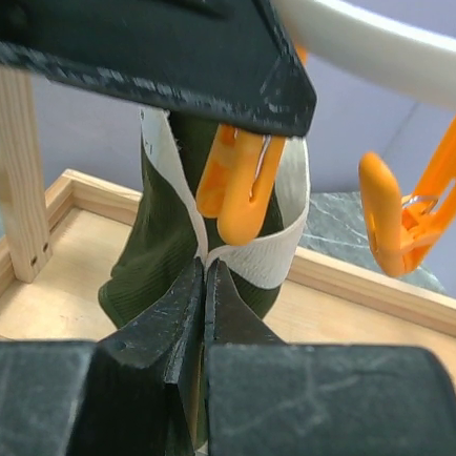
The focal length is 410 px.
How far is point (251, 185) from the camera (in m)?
0.117
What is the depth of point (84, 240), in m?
0.498
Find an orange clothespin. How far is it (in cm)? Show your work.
Pixel: (235, 188)
Opposite edges: (202, 176), (270, 194)
Size in the image = √((270 − 202)² + (194 − 176)²) = 70 px
Actual size ≈ 2.0 cm
Distance from the camera = focal length × actual size / size in the image = 410 × 2.0 / 70 = 11.7 cm
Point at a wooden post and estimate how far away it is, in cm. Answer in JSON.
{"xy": [1, 89], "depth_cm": 29.8}
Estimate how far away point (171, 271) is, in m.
0.180
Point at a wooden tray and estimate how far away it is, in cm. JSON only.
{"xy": [32, 289], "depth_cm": 43.9}
